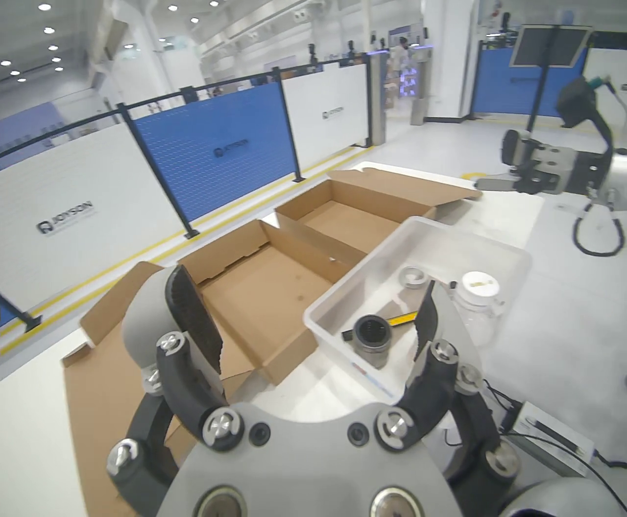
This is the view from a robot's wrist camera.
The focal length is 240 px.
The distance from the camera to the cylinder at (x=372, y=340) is 0.3 meters.
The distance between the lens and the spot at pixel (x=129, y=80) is 2.7 meters.
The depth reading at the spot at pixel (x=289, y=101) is 2.4 meters.
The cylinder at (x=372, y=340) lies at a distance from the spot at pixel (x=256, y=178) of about 2.7 meters.
